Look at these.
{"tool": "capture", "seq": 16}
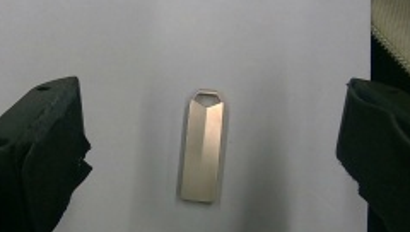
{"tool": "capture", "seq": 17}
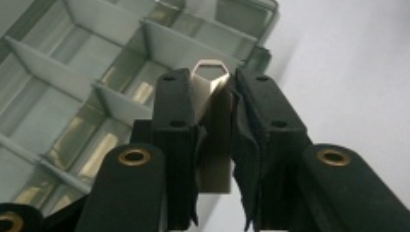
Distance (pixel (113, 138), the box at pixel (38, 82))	6.6 cm
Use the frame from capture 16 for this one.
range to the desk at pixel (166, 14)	13.7 cm
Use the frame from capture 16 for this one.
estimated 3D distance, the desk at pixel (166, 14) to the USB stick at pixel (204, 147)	5.1 cm
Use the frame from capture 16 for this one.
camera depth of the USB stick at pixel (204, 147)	12.9 cm
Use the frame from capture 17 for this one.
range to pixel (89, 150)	21.9 cm
